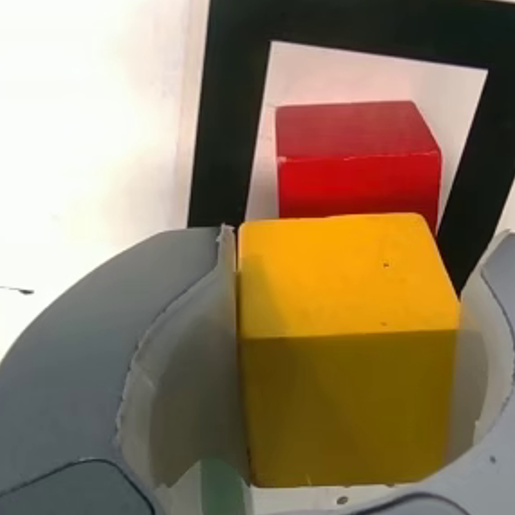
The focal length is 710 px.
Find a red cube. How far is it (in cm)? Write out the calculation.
Location: (350, 157)
Edges: (278, 166), (440, 166)
Size in the image = 440 − 278 = 162 px
Real size ≈ 3.9 cm
Depth = focal length × real size ÷ size in the image = 710 × 3.9 ÷ 162 = 17.1 cm
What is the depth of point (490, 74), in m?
0.197
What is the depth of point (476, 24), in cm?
18.9
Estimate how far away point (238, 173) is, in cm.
21.5
